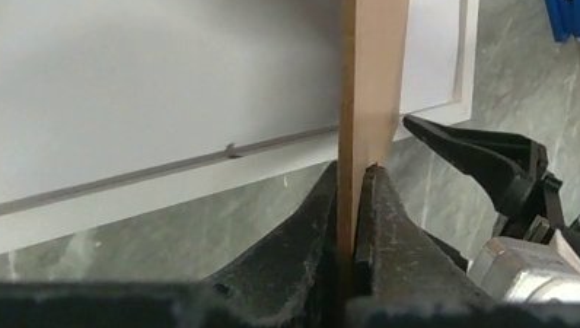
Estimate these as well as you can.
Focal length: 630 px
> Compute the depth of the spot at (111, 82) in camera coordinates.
27.8 centimetres
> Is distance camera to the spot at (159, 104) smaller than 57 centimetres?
yes
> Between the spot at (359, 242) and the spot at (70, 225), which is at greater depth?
the spot at (70, 225)
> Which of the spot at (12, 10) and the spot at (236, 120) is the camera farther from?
the spot at (236, 120)
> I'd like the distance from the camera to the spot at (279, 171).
35.3 centimetres
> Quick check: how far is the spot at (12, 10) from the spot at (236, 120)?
11.7 centimetres
